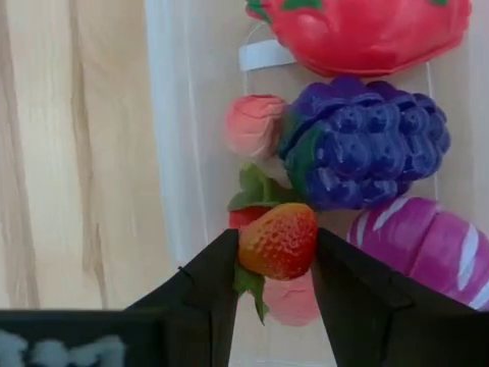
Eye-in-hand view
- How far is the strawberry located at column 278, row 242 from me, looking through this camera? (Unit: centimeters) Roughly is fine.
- approx. 9 centimeters
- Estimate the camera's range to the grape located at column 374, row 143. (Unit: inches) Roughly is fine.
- approx. 4 inches
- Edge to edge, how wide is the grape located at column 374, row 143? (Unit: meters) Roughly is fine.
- approx. 0.04 meters
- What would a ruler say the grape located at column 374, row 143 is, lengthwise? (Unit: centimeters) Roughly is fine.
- approx. 6 centimeters
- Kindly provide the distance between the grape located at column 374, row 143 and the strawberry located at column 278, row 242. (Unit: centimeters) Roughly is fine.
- approx. 5 centimeters
